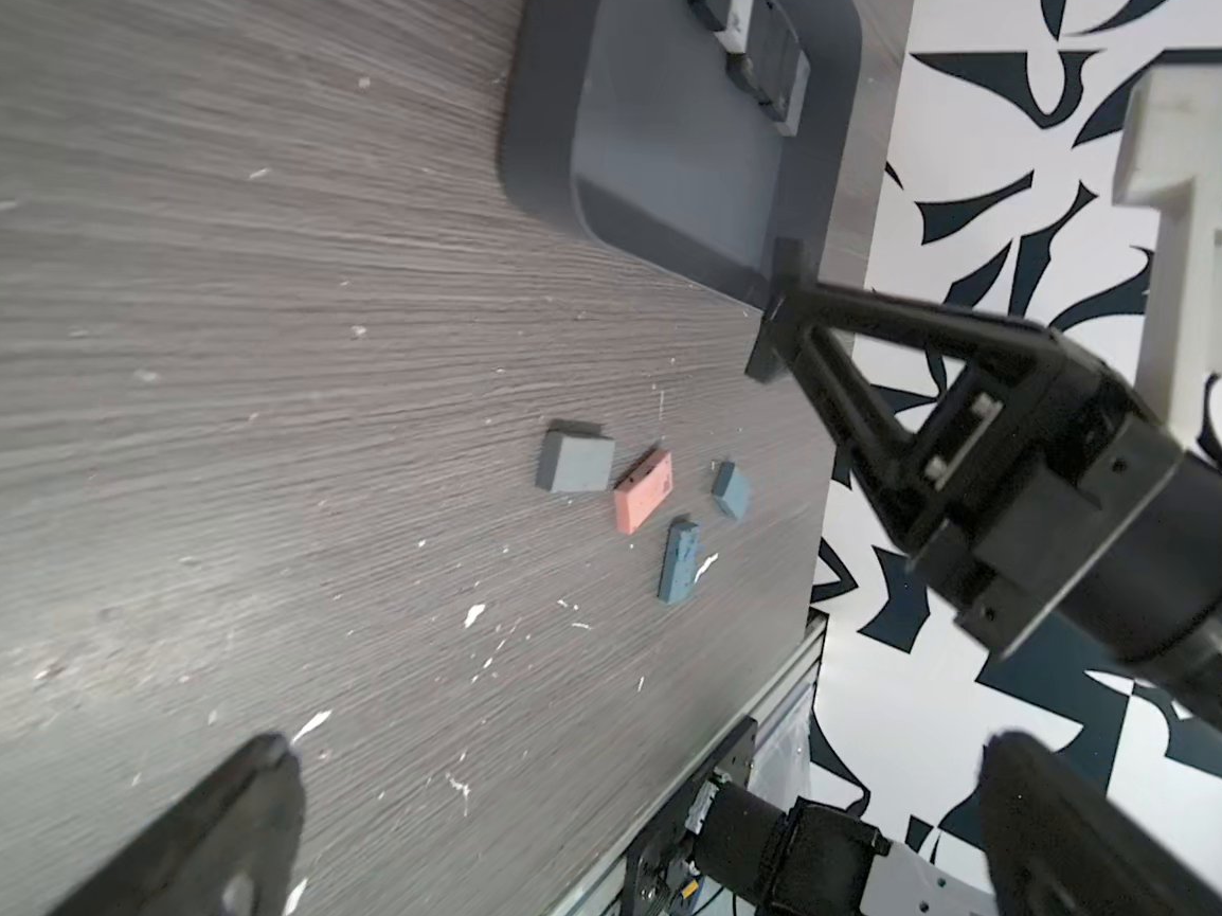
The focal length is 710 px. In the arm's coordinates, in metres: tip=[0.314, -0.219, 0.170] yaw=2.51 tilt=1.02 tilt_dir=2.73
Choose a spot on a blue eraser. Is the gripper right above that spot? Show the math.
Blue eraser: at (682, 539)
Where the gripper would land: (98, 496)
Error right in the picture ~ 0.291 m
Error up in the picture ~ -0.142 m
Picture right, in the arm's axes = (cos(yaw), sin(yaw)) = (cos(2.51), sin(2.51)) = (-0.807, 0.590)
Picture up, in the arm's axes = (-sin(yaw), cos(yaw)) = (-0.590, -0.807)
Move = error right * picture right + error up * picture up = 0.291 * (-0.807, 0.590) + (-0.142) * (-0.590, -0.807) = (-0.151, 0.286) m
Target = tip + move = (0.314, -0.219) + (-0.151, 0.286) = (0.163, 0.067) m
Length of the move = sqrt((-0.151)**2 + 0.286**2) = 0.323 m
Lined up (within 0.02 m)? 0.323 >= 0.02, so no
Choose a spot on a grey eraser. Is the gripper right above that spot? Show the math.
Grey eraser: at (576, 464)
Where the gripper would land: (98, 496)
Error right in the picture ~ 0.181 m
Error up in the picture ~ -0.055 m (measured parallel to the ground, though from here the point appears above the landing spot)
Picture right, in the arm's axes = (cos(yaw), sin(yaw)) = (cos(2.51), sin(2.51)) = (-0.807, 0.590)
Picture up, in the arm's axes = (-sin(yaw), cos(yaw)) = (-0.590, -0.807)
Move = error right * picture right + error up * picture up = 0.181 * (-0.807, 0.590) + (-0.055) * (-0.590, -0.807) = (-0.114, 0.151) m
Target = tip + move = (0.314, -0.219) + (-0.114, 0.151) = (0.200, -0.068) m
Length of the move = sqrt((-0.114)**2 + 0.151**2) = 0.189 m
Lined up (within 0.02 m)? 0.189 >= 0.02, so no
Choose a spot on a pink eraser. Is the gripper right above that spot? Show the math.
Pink eraser: at (646, 486)
Where the gripper would land: (98, 496)
Error right in the picture ~ 0.244 m
Error up in the picture ~ -0.090 m
Picture right, in the arm's axes = (cos(yaw), sin(yaw)) = (cos(2.51), sin(2.51)) = (-0.807, 0.590)
Picture up, in the arm's axes = (-sin(yaw), cos(yaw)) = (-0.590, -0.807)
Move = error right * picture right + error up * picture up = 0.244 * (-0.807, 0.590) + (-0.090) * (-0.590, -0.807) = (-0.144, 0.217) m
Target = tip + move = (0.314, -0.219) + (-0.144, 0.217) = (0.170, -0.002) m
Length of the move = sqrt((-0.144)**2 + 0.217**2) = 0.260 m
Lined up (within 0.02 m)? 0.260 >= 0.02, so no
